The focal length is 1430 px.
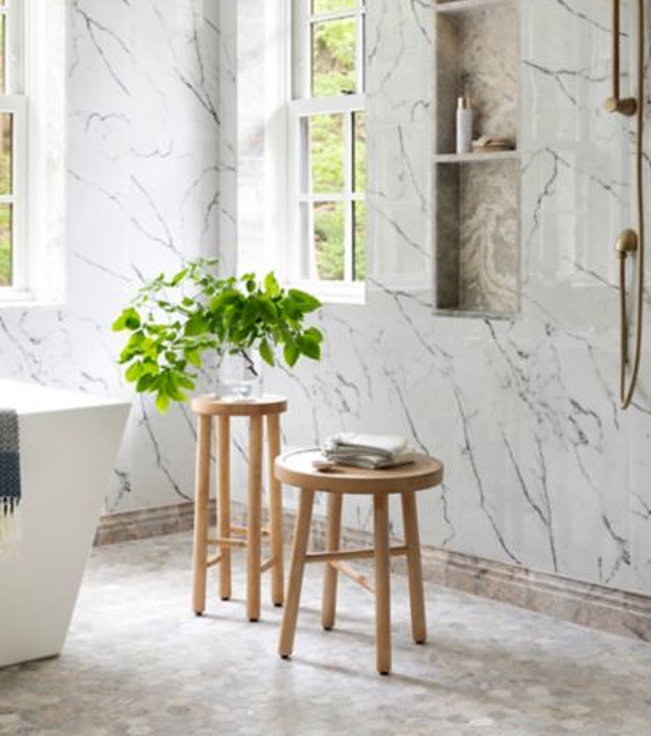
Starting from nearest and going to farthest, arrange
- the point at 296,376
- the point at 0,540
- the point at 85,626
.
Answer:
the point at 0,540
the point at 85,626
the point at 296,376

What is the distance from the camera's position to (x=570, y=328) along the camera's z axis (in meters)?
4.28

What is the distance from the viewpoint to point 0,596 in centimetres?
378

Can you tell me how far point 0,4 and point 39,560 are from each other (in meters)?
2.28

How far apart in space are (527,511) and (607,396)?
49 centimetres

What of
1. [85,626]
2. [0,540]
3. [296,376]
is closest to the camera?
[0,540]

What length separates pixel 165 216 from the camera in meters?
5.40

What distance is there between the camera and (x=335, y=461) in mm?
3941

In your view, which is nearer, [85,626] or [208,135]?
[85,626]

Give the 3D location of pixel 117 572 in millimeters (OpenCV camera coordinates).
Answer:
(-718, 704, 4945)

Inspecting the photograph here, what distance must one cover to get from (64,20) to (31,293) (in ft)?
3.25

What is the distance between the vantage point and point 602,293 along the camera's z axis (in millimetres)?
4179

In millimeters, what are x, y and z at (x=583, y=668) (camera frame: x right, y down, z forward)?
(702, 817, 3912)

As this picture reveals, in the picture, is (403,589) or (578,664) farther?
(403,589)

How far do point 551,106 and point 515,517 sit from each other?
4.19 feet

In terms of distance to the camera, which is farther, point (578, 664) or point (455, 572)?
point (455, 572)

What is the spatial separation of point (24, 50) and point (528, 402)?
7.40 feet

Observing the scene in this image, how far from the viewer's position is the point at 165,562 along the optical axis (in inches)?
200

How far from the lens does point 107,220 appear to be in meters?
5.23

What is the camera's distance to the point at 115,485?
535 cm

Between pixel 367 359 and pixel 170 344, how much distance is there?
2.55 ft

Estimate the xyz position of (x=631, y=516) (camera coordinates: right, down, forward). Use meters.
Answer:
(0.89, 0.43, 4.16)

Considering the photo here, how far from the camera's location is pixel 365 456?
154 inches
